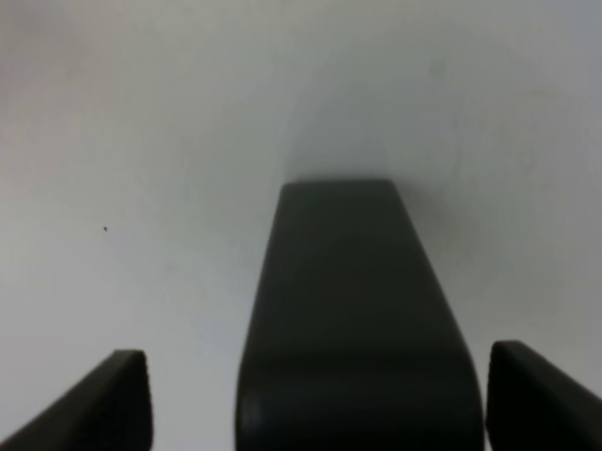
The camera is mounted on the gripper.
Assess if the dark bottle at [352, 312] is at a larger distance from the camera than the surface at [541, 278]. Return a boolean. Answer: false
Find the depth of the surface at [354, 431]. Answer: around 7.8 cm
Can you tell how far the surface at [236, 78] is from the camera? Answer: around 15.7 cm
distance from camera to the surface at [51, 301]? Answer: around 18.1 cm
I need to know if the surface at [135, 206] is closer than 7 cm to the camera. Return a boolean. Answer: false
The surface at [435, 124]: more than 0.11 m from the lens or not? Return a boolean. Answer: true
